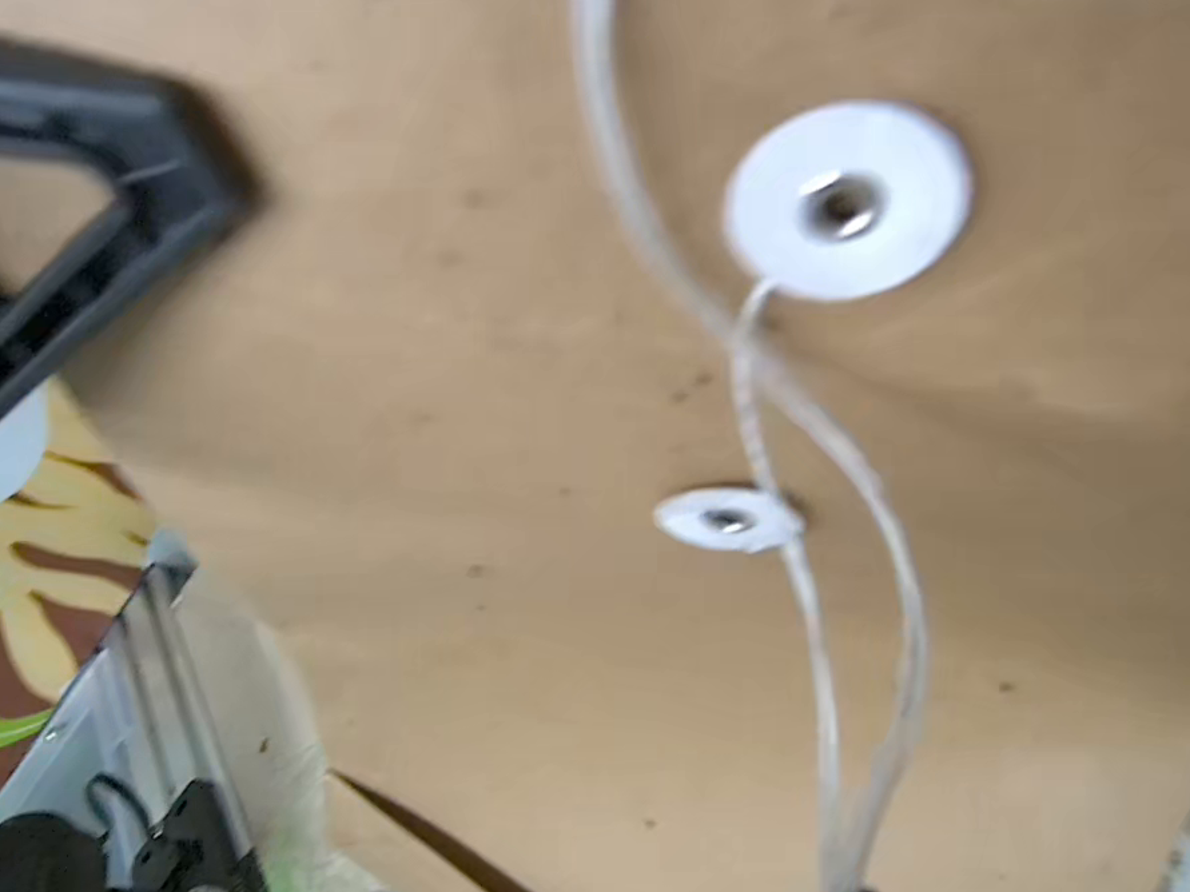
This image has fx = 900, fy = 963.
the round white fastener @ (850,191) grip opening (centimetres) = 2
